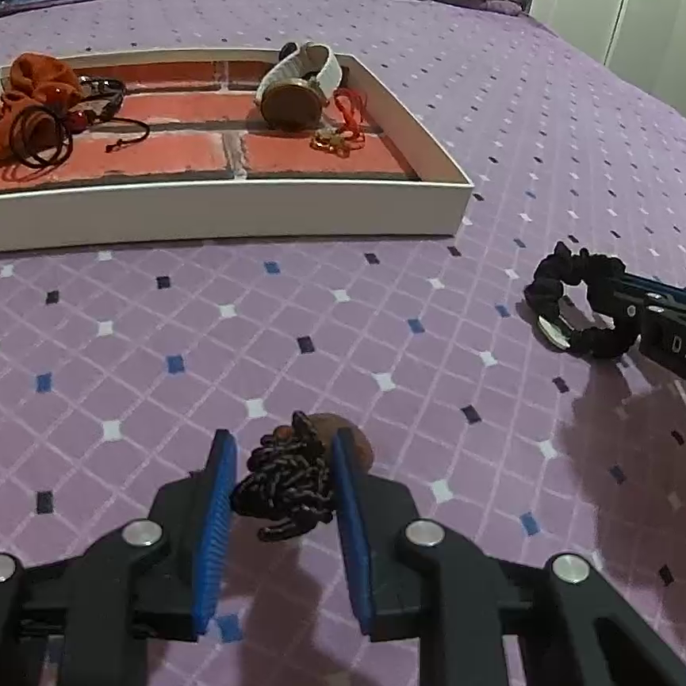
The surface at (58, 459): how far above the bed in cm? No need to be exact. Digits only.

0

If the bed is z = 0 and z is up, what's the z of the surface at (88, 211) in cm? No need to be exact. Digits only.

2

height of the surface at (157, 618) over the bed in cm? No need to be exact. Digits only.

8

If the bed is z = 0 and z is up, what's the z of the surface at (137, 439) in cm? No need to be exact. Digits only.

0

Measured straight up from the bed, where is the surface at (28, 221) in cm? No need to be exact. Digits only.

2

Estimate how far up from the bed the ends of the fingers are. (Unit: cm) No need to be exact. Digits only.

3

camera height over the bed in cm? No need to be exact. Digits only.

15

